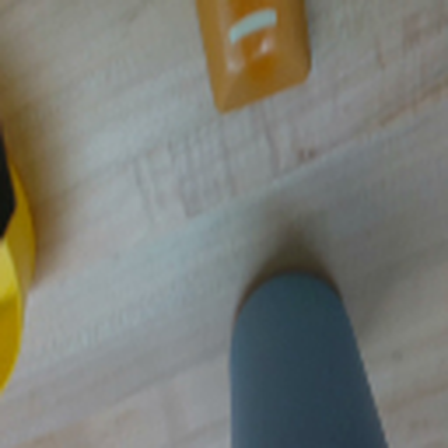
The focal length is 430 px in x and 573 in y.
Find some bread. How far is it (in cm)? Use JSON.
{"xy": [257, 47], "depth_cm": 19.3}
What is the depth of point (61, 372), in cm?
27.6
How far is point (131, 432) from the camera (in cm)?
29.3
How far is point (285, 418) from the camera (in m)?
0.190
